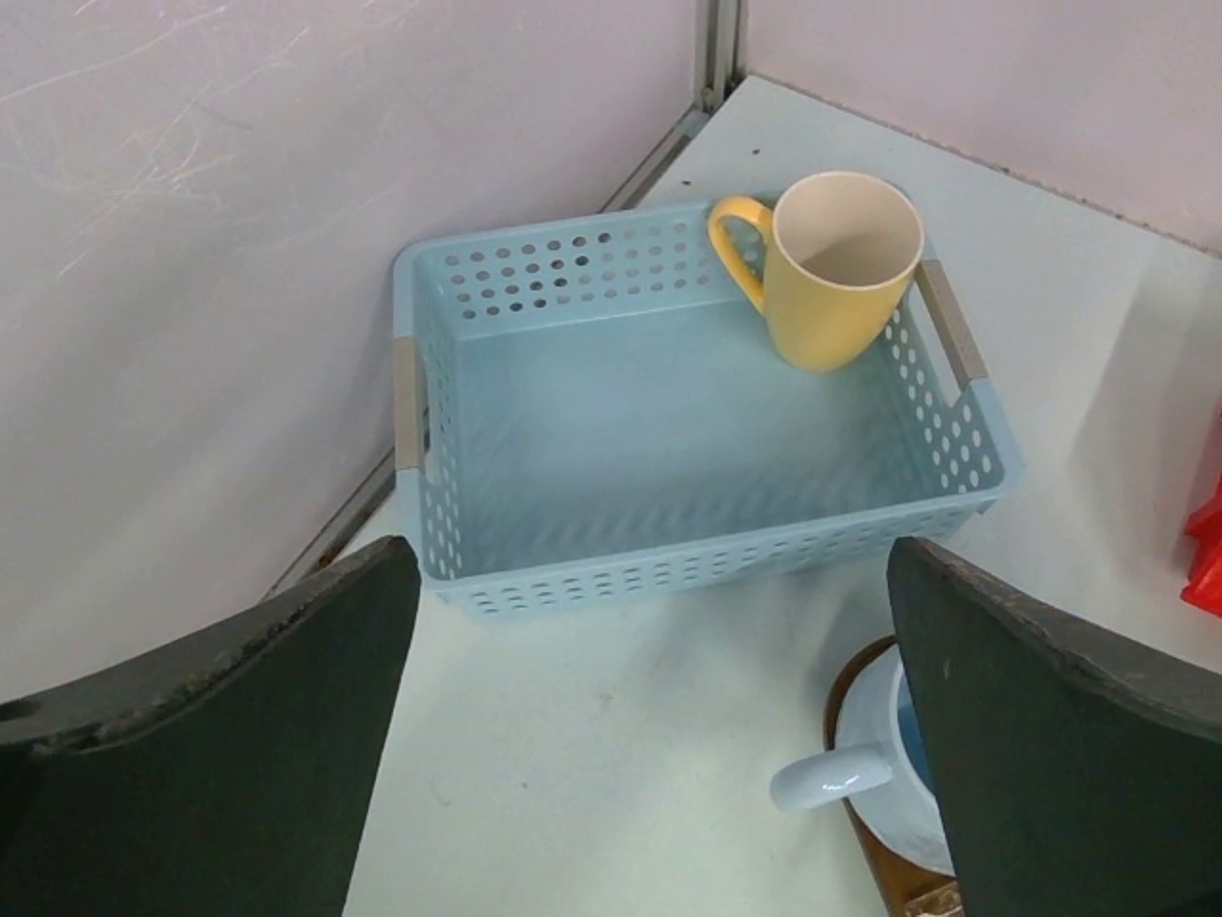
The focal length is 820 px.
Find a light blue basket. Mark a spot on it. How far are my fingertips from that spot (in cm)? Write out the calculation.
Where the fingertips would meet: at (649, 565), depth ~ 14.9 cm
Light blue basket: at (703, 554), depth ~ 38.6 cm
Forward = object depth - fingertip depth = 38.6 - 14.9 = 23.7 cm
Right of the fingertips ~ 2.3 cm
Down from the fingertips ~ 2.6 cm
Straight-line distance = sqrt(forward**2 + right**2 + down**2) = sqrt(23.7**2 + 2.3**2 + 2.6**2) = 24.0 cm
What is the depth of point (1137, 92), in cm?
51.7
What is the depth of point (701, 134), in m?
0.618
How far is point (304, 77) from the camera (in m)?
0.355
